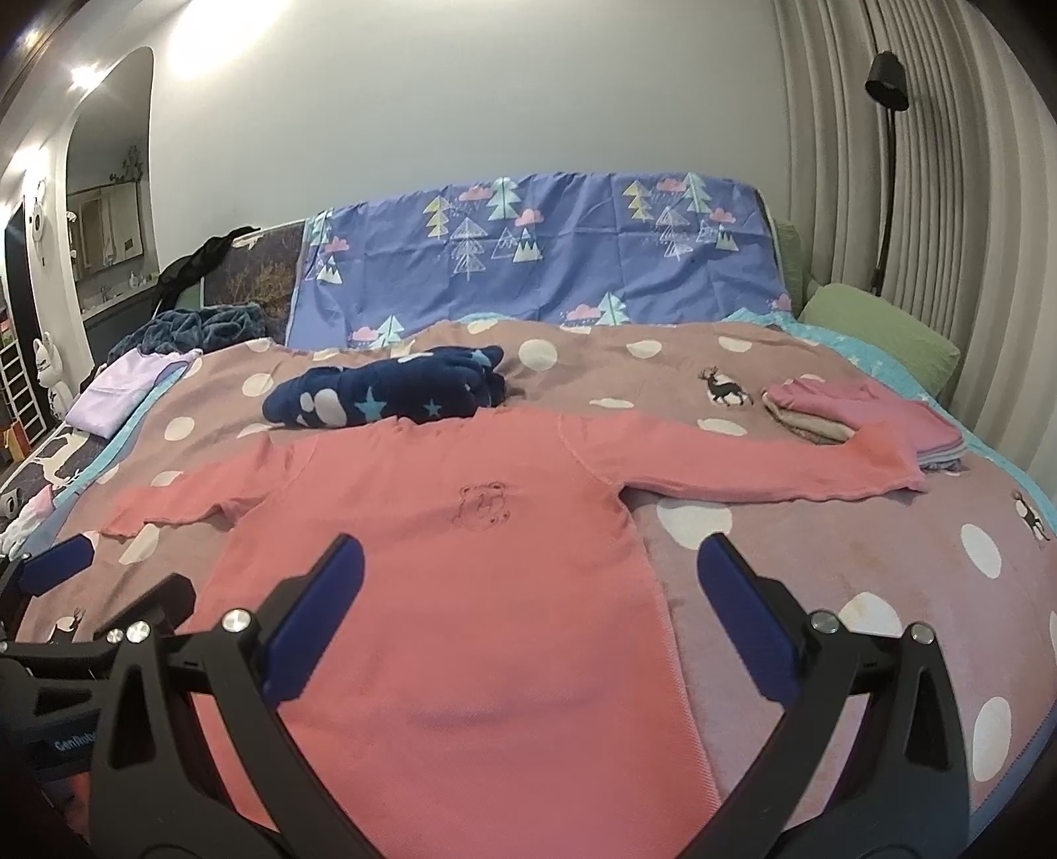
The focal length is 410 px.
toward the salmon-pink garment @ 493,702, the camera-relative depth direction for the small outlined bear motif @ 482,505: closer
If the robot picked up the green pillow @ 842,308, it would carry it to the salmon-pink garment @ 493,702 by moving it to the left in the frame.
The horizontal direction the small outlined bear motif must move in the image to reach the green pillow @ 842,308 is right.
Pushing the small outlined bear motif to the green pillow @ 842,308 moves it, in depth from the camera, farther
The way the green pillow @ 842,308 must go, vertically in the frame, to land at the small outlined bear motif is down.
the on-screen vertical direction for getting the small outlined bear motif to the salmon-pink garment @ 493,702 is down
